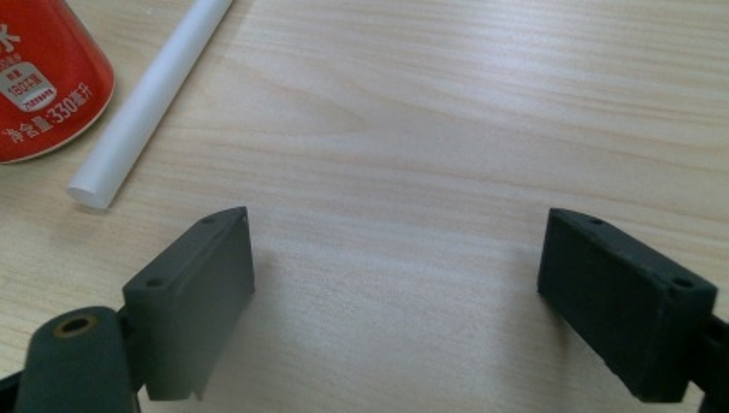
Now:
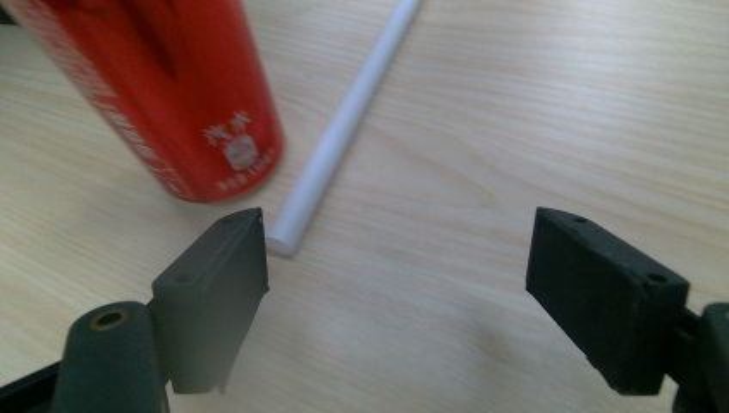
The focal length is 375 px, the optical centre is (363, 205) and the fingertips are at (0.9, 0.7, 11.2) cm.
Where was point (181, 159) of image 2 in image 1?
out of view
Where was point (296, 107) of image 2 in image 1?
[134, 45]
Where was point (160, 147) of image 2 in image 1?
out of view
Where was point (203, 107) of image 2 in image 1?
out of view
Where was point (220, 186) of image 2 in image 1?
[12, 135]
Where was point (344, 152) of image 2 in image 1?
[181, 86]
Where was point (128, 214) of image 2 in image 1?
out of view
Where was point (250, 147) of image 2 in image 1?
[37, 79]
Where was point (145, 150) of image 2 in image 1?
out of view
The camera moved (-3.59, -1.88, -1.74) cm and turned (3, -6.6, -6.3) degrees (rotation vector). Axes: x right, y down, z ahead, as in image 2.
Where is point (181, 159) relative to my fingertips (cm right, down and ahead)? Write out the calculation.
Same point in image 1: out of view, so can't triangulate
Depth by eye: about 12.8 cm
Right of the camera = (x - centre x) * depth / focal length = (181 - 363) * 12.8 / 375 = -6.2 cm
Down from the camera = (y - centre y) * depth / focal length = (159 - 205) * 12.8 / 375 = -1.6 cm
From the fingertips = (right, down, depth) - fingertips = (-6.2, -1.6, 12.8) - (0.9, 0.7, 11.2) = (-7.1, -2.3, 1.6) cm
Between the fingers? no
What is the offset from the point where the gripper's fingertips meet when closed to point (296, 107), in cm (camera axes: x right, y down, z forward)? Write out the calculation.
Same point in image 1: (134, 45)
Lens distortion: small
With the camera's turn undone = (134, 45) rotated by (-3, 6.6, 6.3) degrees = (210, 56)
Disparity in x = 210 - 296 = -86 px
Pixels from centre = 210 - 363 = -153 px
Depth = (focal length * move right - pixels from centre * move ahead) / disparity = (375 * (-3.59) - (-153) * (-1.74)) / (-86) = (-1346.25 - 266.22) / (-86) = -1612.47 / (-86) = 18.7 cm
Right of the camera = (x - centre x) * depth / focal length = (296 - 363) * 18.7 / 375 = -3.3 cm
Down from the camera = (y - centre y) * depth / focal length = (107 - 205) * 18.7 / 375 = -4.9 cm
From the fingertips = (right, down, depth) - fingertips = (-3.3, -4.9, 18.7) - (0.9, 0.7, 11.2) = (-4.2, -5.6, 7.5) cm
Between the fingers? no
